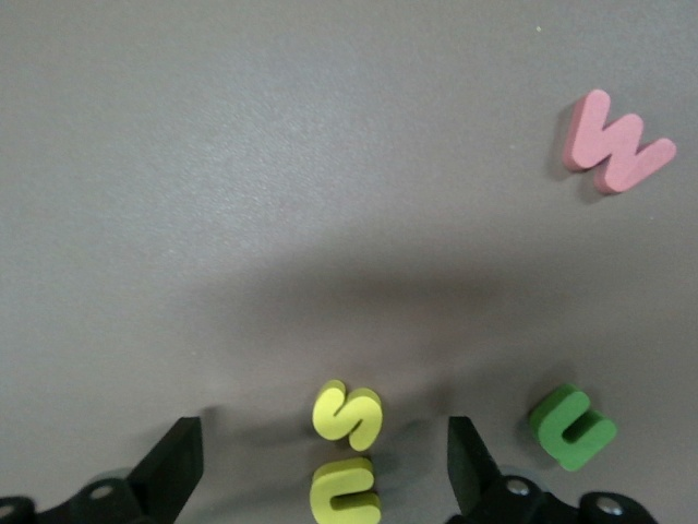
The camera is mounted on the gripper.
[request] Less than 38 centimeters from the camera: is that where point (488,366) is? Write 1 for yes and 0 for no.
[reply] 1
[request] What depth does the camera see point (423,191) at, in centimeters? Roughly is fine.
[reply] About 15 centimeters.
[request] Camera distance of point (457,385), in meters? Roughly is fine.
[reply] Maybe 0.15 meters.
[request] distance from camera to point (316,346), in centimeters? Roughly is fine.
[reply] Roughly 15 centimeters.
